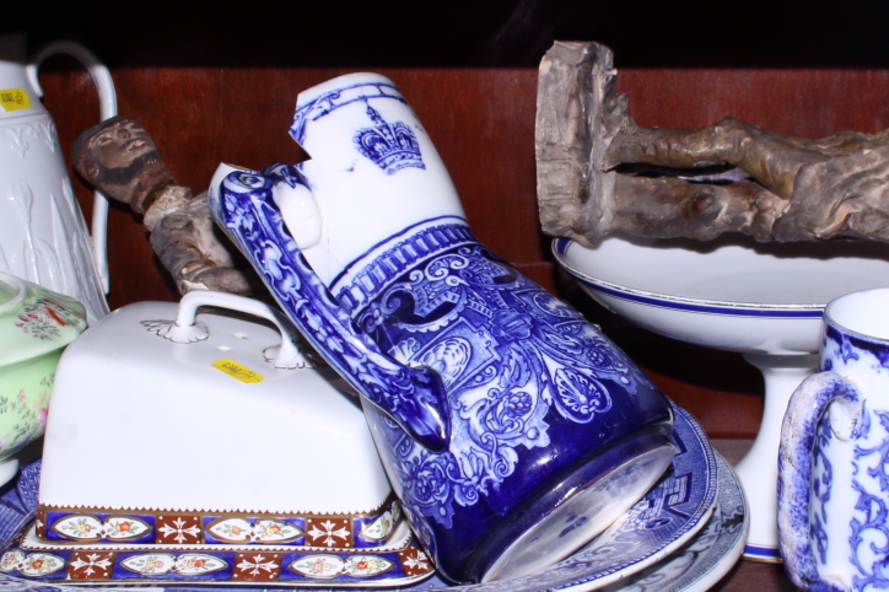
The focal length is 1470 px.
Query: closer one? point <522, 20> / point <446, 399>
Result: Point <446, 399>
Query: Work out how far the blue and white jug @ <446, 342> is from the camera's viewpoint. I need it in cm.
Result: 66.5 centimetres
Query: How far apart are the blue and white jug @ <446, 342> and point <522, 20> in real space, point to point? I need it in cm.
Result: 25.9 centimetres
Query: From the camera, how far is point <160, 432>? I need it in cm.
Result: 70.4 centimetres
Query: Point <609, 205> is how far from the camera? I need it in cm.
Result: 72.3 centimetres
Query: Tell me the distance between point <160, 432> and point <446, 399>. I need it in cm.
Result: 15.3 centimetres
